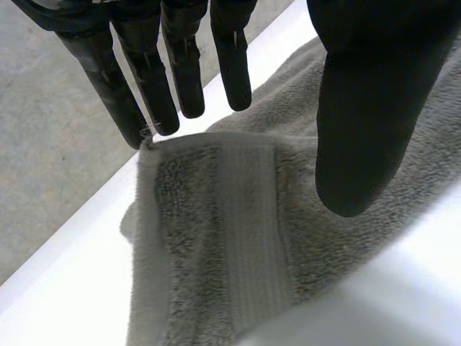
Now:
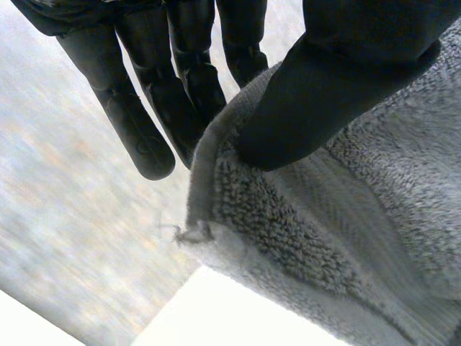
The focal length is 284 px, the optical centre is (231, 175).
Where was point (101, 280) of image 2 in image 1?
out of view
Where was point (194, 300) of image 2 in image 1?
[61, 242]
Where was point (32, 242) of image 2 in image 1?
out of view
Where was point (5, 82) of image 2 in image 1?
out of view
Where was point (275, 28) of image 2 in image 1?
out of view
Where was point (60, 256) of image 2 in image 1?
out of view
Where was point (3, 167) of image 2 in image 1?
out of view
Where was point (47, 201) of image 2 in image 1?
out of view
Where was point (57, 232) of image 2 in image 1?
out of view
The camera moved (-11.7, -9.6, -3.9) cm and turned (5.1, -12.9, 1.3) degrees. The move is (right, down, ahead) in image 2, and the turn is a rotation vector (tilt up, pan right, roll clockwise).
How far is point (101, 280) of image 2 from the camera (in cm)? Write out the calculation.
In image 1: out of view, so can't triangulate
Depth by eye ≈ 64.8 cm
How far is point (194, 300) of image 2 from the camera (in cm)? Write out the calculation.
In image 1: (61, 242)
Lens distortion: small
With the camera's turn undone = (61, 242) rotated by (-5.1, 12.9, -1.3) degrees = (137, 264)
Shift in x = 137 − 194 = -57 px
Pixels from centre = 137 − 231 = -94 px
Depth = (focal length × move right − pixels from centre × move ahead) / shift = (284 × (-11.7) − (-94) × (-3.9)) / (-57) = (-3322.8 − 366.6) / (-57) = -3689.4 / (-57) = 64.7 cm
